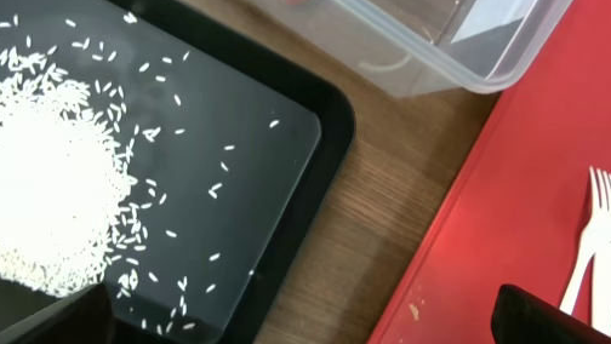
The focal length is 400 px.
In this picture, how far from the camera is the surface at (293, 15)? No need to be exact. Say it as you would aloud.
Answer: nine inches
What's the camera's distance to the surface at (588, 199)? No need to be exact. Say it as you would aloud.
Answer: eleven inches
Check whether the distance from the camera to the surface at (61, 246) is below 4.2 inches. (yes/no)
Answer: no
Checking: how far is the surface at (241, 165) from my camera right now? No need to be exact. Say it as you would aloud.
Answer: ten inches
What's the camera depth reading for the surface at (263, 116)? No need to be exact. Say it as you would aloud.
Answer: ten inches
